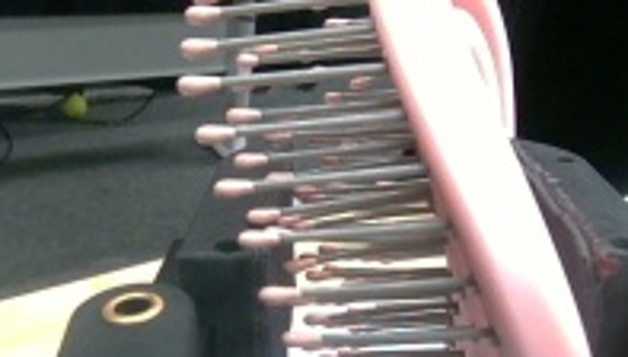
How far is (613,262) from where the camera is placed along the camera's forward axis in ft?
0.27

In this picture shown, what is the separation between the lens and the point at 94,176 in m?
1.74

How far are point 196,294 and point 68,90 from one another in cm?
202.3

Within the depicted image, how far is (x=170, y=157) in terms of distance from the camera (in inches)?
73.71

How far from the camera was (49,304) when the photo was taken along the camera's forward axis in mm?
373

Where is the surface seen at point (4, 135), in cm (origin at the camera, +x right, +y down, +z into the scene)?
(-79.2, -10.5, 185.7)

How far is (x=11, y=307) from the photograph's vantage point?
0.37 m

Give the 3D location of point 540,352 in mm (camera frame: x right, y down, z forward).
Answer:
(25, 19, 74)

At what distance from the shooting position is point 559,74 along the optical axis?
1427mm

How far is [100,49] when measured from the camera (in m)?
1.61

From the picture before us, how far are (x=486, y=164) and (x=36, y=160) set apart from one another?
5.998 ft

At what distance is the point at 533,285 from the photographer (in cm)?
7.4

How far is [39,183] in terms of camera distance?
168.5 centimetres

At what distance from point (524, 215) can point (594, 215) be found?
0.02 metres

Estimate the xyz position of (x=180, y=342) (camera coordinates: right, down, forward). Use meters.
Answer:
(-0.014, 0.017, 0.071)

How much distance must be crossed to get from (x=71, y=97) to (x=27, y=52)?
0.43 m
